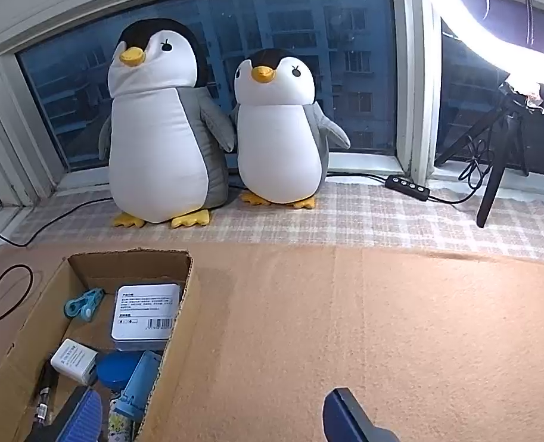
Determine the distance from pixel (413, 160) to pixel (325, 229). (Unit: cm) 19.5 centimetres
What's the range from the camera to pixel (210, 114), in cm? 48.5 centimetres
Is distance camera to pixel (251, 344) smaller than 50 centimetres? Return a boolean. true
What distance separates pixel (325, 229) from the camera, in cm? 48.8 centimetres
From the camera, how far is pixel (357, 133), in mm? 585 millimetres
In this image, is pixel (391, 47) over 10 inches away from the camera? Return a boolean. true
